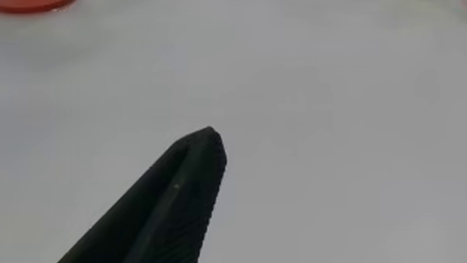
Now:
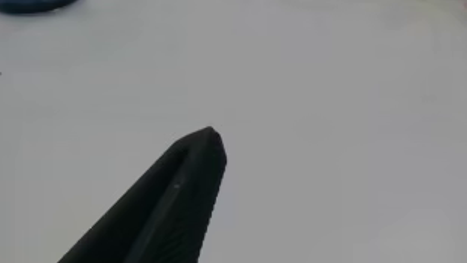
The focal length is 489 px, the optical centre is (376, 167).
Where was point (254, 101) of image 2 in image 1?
[252, 100]
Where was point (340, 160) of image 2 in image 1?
[338, 159]
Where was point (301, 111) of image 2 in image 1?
[299, 111]
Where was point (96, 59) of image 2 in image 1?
[95, 59]
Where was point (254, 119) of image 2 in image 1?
[252, 118]
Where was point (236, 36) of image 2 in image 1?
[234, 36]
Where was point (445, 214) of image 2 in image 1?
[443, 212]
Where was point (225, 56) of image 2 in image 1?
[224, 55]
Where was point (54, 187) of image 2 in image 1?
[52, 186]
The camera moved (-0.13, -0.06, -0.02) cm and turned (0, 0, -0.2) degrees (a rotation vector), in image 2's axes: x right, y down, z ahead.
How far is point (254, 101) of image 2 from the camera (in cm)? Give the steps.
Match in image 1: (252, 100)
Lens distortion: small
With the camera's turn undone = (252, 100) rotated by (0, 0, 0.2) degrees = (252, 100)
Parallax in x = 252 - 254 = -2 px, too small to triangulate
Estimated depth ≈ 35.7 cm
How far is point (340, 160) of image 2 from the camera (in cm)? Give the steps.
Match in image 1: (338, 159)
Lens distortion: small
With the camera's turn undone = (338, 159) rotated by (0, 0, 0.2) degrees = (338, 159)
Parallax in x = 338 - 340 = -2 px, too small to triangulate
Estimated depth ≈ 32.1 cm
